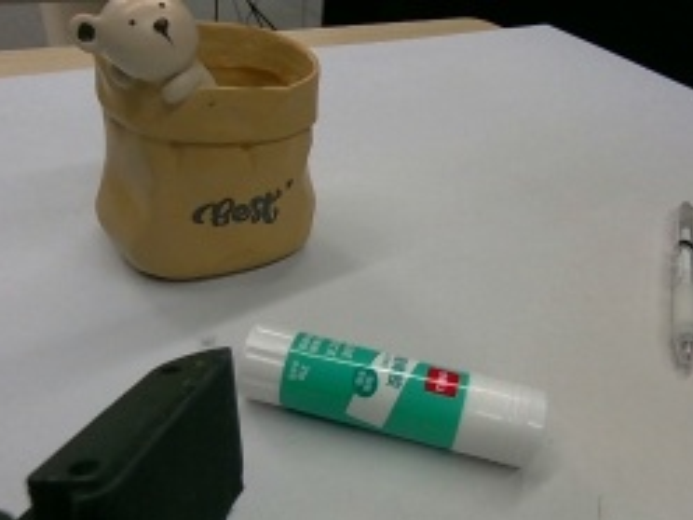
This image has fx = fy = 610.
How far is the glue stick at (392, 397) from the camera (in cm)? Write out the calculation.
True size ≈ 2.4 cm
Edge pixels: (384, 431), (403, 355)
Size in the image = √((403 - 384)² + (431 - 355)²) = 78 px
Distance = focal length × true size / size in the image = 610 × 2.4 / 78 = 18.8 cm
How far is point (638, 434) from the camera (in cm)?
22.1
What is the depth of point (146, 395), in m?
0.08
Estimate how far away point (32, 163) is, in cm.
28.2
